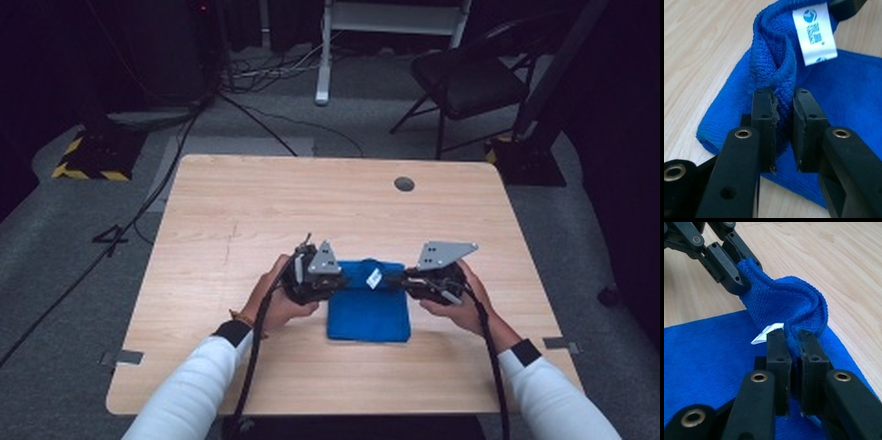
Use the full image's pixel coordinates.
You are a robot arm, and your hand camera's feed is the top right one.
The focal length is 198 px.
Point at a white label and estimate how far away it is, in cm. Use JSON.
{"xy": [813, 32], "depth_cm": 12.3}
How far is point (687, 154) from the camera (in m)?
0.170
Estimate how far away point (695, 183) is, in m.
0.061
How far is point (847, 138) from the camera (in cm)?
7.1
